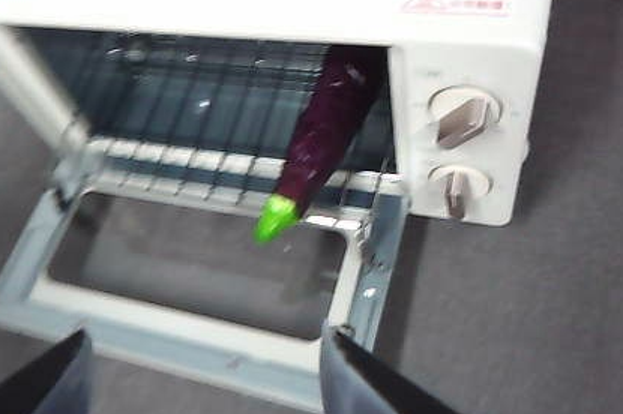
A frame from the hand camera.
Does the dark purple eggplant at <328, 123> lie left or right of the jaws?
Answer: Right.
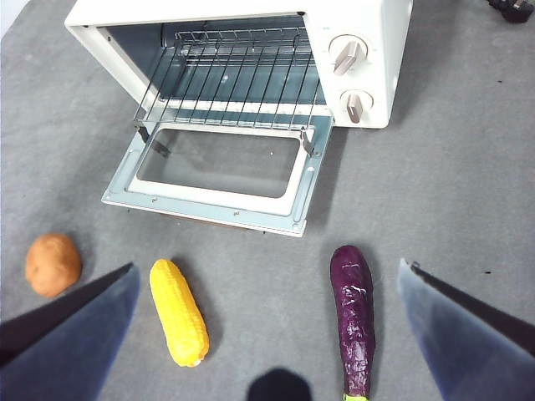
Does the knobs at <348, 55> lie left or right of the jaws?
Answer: Right.
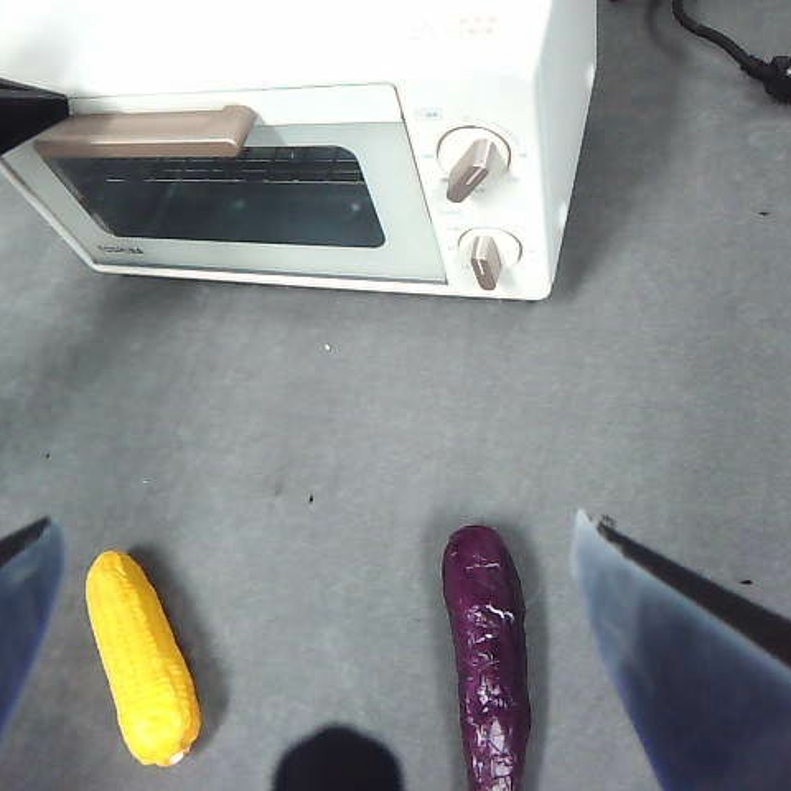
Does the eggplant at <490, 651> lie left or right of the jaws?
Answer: Right.
